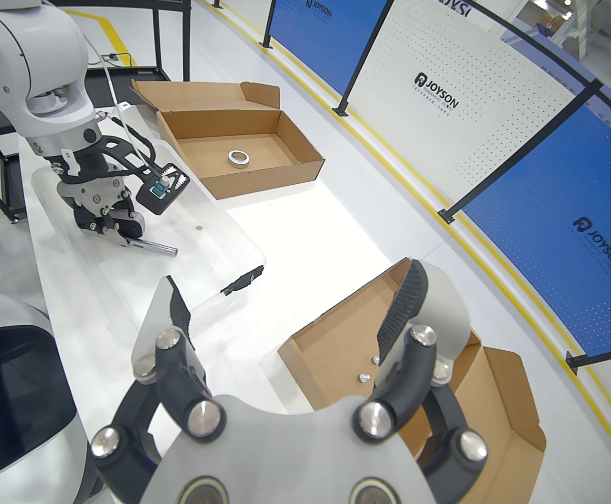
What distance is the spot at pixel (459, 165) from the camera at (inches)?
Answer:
It's roughly 64.9 inches from the lens.
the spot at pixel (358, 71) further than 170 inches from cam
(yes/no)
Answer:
no
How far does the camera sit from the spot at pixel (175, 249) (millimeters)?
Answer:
Somewhere near 385 millimeters.
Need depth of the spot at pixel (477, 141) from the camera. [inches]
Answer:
Estimated at 60.0 inches.
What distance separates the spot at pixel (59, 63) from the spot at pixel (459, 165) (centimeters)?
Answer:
Just about 209.2 centimeters.
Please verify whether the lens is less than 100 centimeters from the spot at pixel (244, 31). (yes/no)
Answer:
no
